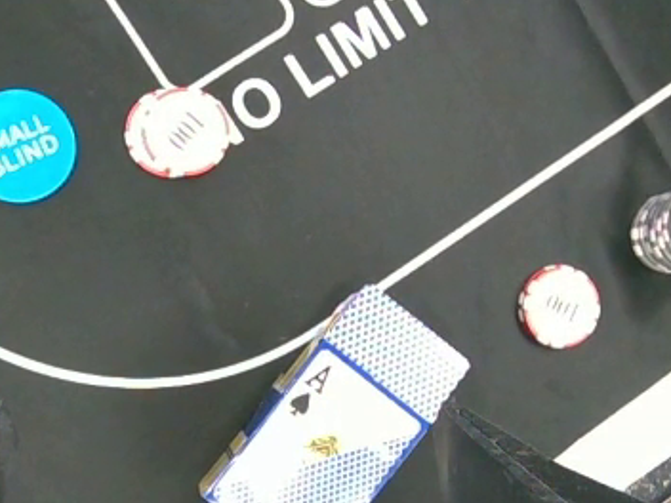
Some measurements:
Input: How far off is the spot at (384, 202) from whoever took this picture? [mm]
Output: About 368 mm.
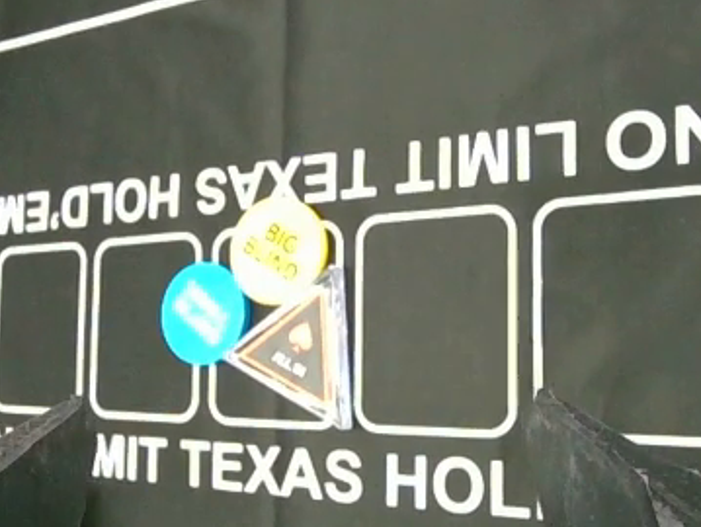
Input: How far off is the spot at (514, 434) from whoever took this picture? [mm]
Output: About 300 mm.
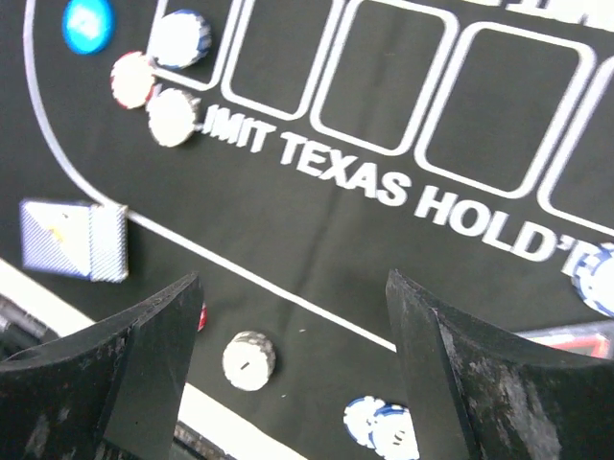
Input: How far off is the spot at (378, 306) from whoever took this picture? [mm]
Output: About 270 mm.
